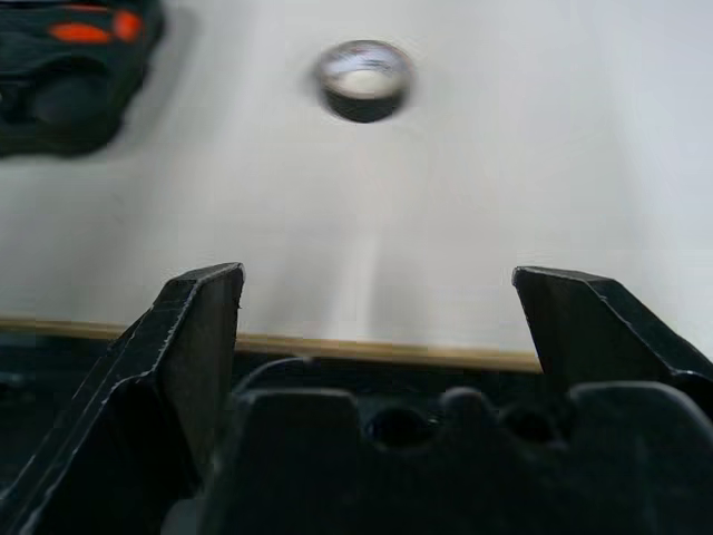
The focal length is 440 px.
### Length of the straight line joining point 363,312 and point 387,134? (Unit: millimetres)
98 mm

### Tell me the distance from the camera to point 363,312. (Unit: millimetres)
188 mm

### Is point 125,148 at less than 100 mm from the camera? Reply YES or NO.
NO

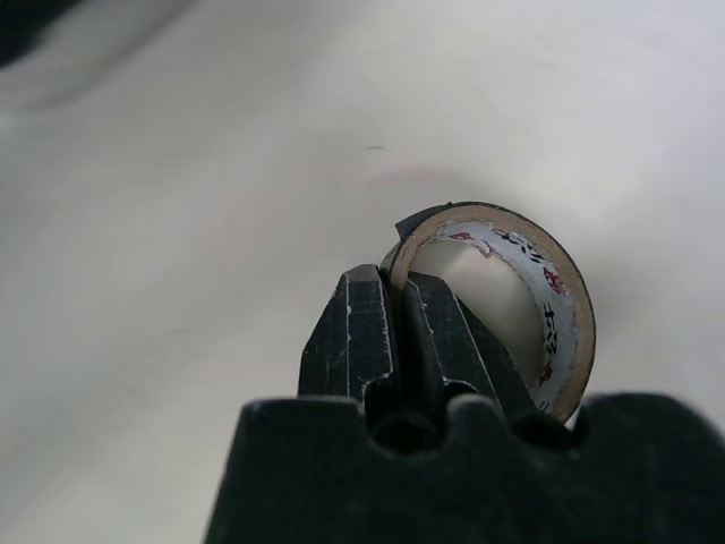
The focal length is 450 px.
### Length of the straight line joining point 502,117 and point 357,504? (Unit: millimetres)
96 mm

### Tell me the distance from the camera to point 358,342. (Unit: millimetres)
69 mm

### Is point 417,152 at less than 80 mm from the camera? Reply YES or NO.
NO

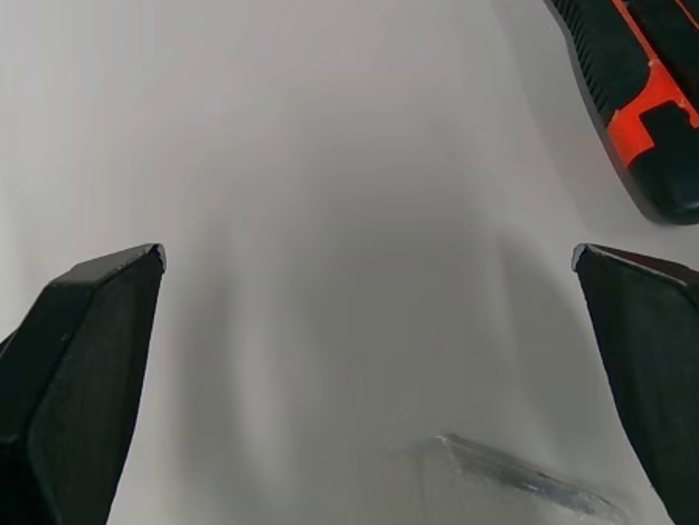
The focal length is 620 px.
### Length of the straight line joining point 509,480 and point 393,466? (Unit: millimetres)
25 mm

### Tell me the distance from the camera to point 509,480. (Unit: millimetres)
137 mm

### Is point 393,466 at less than 300 mm from the camera? Reply YES or NO.
YES

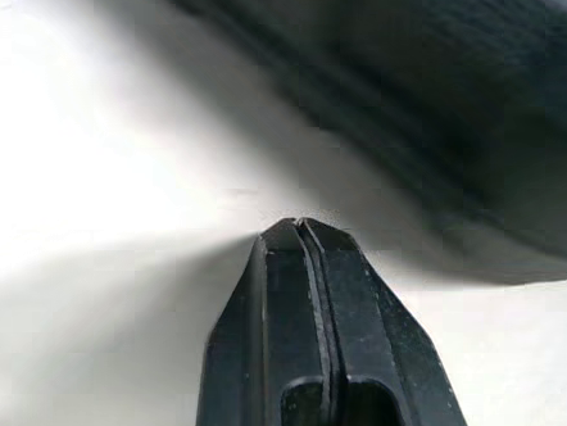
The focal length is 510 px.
### Length of the straight line joining point 420,167 and point 364,349? (Unit: millimetres)
32 mm

### Tell me the distance from the camera to point 364,349. (Unit: millimetres)
63 mm

### Is point 465,195 at less than 140 mm from the camera? Reply YES or NO.
YES

